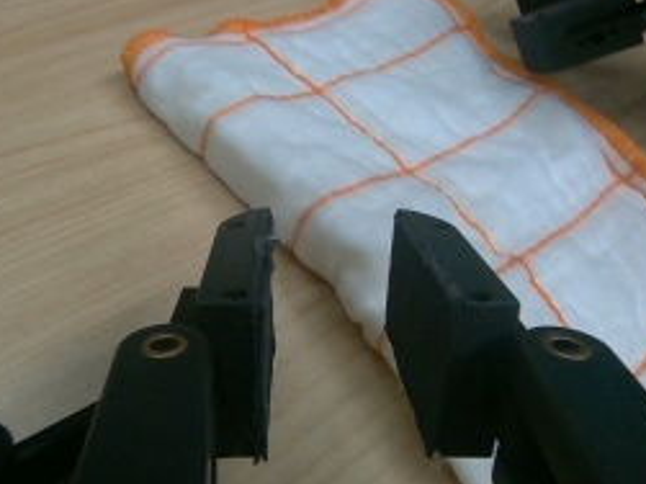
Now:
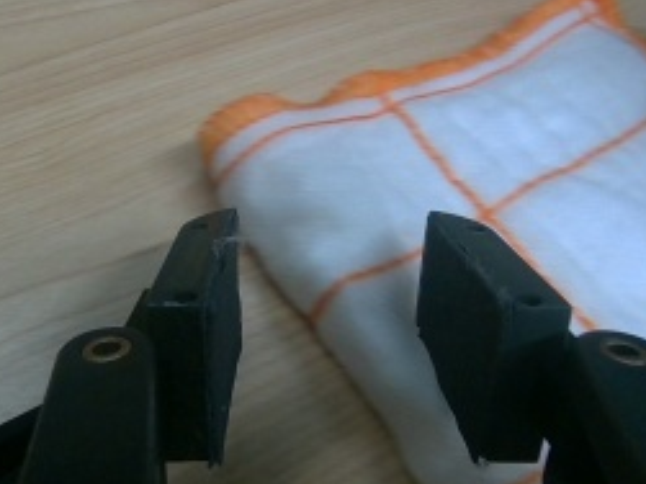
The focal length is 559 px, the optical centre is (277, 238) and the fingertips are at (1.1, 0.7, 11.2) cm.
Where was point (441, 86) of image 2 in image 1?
[290, 28]
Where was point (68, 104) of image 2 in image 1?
[36, 53]
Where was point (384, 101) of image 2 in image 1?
[247, 35]
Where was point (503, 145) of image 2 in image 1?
[328, 56]
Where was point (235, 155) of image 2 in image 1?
[144, 63]
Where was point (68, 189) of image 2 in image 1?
[40, 99]
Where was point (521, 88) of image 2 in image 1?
[345, 26]
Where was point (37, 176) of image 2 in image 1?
[19, 93]
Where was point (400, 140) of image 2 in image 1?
[256, 55]
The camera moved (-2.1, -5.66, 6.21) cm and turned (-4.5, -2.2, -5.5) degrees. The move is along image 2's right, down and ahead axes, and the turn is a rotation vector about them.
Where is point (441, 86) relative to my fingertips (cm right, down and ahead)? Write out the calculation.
In image 1: (290, 28)
Lens distortion: small
Without the rotation = (290, 28) rotated by (4.5, 2.2, 5.5) degrees = (335, -21)
Shift in y = -21 - 86 = -107 px
Pixels from centre = -21 - 238 = -259 px
Depth = (focal length * move down - pixels from centre * move ahead) / shift = (559 * (-5.66) - (-259) * 6.21) / (-107) = (-3163.94 - (-1608.39)) / (-107) = -1555.55 / (-107) = 14.5 cm
Right of the camera = (x - centre x) * depth / focal length = (441 - 277) * 14.5 / 559 = 4.3 cm
Down from the camera = (y - centre y) * depth / focal length = (86 - 238) * 14.5 / 559 = -3.9 cm
Offset = (right, down, depth) - fingertips = (4.3, -3.9, 14.5) - (1.1, 0.7, 11.2) = (3.2, -4.6, 3.3) cm
Between the fingers? no
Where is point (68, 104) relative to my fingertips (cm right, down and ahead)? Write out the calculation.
In image 1: (36, 53)
Lens distortion: small
Without the rotation = (36, 53) rotated by (4.5, 2.2, 5.5) degrees = (75, -16)
Shift in y = -16 - 104 = -120 px
Pixels from centre = -16 - 238 = -254 px
Depth = (focal length * move down - pixels from centre * move ahead) / shift = (559 * (-5.66) - (-254) * 6.21) / (-120) = (-3163.94 - (-1577.34)) / (-120) = -1586.6 / (-120) = 13.2 cm
Right of the camera = (x - centre x) * depth / focal length = (68 - 277) * 13.2 / 559 = -4.9 cm
Down from the camera = (y - centre y) * depth / focal length = (104 - 238) * 13.2 / 559 = -3.2 cm
Offset = (right, down, depth) - fingertips = (-4.9, -3.2, 13.2) - (1.1, 0.7, 11.2) = (-6.0, -3.9, 2.0) cm
Between the fingers? no
